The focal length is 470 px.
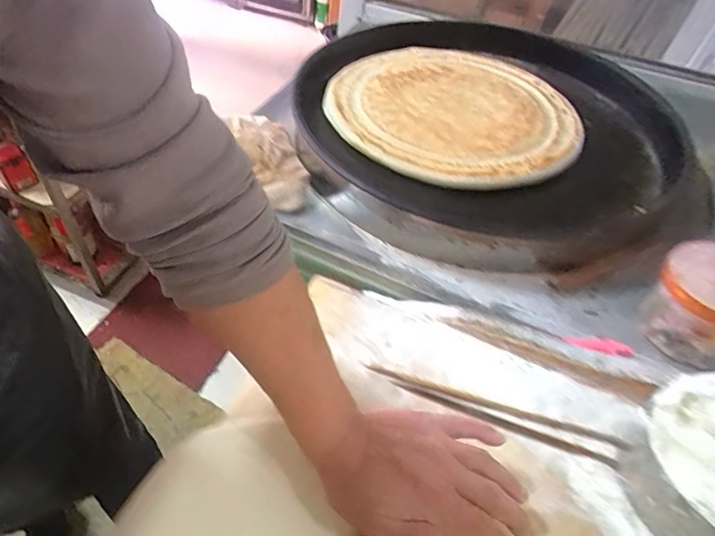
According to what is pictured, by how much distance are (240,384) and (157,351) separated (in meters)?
0.27

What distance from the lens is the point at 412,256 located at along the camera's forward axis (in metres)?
0.60

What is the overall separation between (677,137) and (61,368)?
34.33 inches

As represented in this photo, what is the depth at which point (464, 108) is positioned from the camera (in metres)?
0.75

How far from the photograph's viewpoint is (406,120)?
0.72 metres

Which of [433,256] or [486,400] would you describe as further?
[433,256]

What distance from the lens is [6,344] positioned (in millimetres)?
455

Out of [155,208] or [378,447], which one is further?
[378,447]

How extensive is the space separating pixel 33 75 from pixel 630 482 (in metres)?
0.51

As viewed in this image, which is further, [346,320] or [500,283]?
[500,283]

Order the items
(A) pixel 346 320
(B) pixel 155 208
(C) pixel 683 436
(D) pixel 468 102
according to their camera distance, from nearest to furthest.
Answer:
(B) pixel 155 208, (C) pixel 683 436, (A) pixel 346 320, (D) pixel 468 102

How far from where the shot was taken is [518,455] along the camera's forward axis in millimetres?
449

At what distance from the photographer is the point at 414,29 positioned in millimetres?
936

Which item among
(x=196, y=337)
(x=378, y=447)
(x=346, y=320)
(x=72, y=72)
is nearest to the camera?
(x=72, y=72)

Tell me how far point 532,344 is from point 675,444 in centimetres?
12.9

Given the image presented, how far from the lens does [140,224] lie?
0.28 m

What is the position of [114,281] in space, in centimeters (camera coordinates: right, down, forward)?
(-76.4, 4.3, 138.5)

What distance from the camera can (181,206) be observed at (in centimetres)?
27.9

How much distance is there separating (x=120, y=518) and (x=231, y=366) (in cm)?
98.5

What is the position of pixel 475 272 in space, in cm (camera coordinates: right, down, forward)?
(13.6, 0.5, 59.3)

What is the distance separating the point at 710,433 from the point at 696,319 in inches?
4.31

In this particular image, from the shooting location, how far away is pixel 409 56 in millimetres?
848

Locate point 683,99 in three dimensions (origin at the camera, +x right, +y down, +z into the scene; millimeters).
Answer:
(528, -281, 860)
